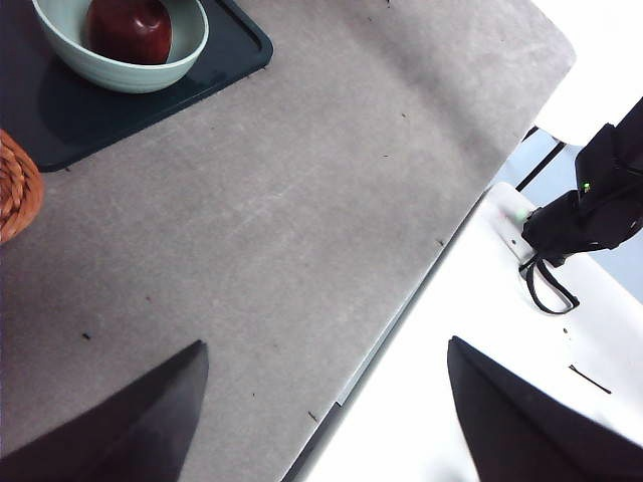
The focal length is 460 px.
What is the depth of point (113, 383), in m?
0.282
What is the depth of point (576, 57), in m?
0.817
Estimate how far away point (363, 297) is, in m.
0.392
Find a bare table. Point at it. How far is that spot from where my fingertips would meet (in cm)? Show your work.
Where the fingertips would meet: pixel (332, 351), depth ≈ 12.3 cm
Bare table: pixel (301, 201), depth ≈ 40.7 cm
Forward = object depth - fingertip depth = 40.7 - 12.3 = 28.4 cm
Right of the fingertips ≈ -2.5 cm
Down from the fingertips ≈ -6.6 cm
Distance = sqrt(forward^2 + right^2 + down^2) = sqrt(28.4^2 + (-2.5)^2 + (-6.6)^2) = 29.3 cm
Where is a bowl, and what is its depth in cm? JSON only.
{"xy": [121, 60], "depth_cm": 34.8}
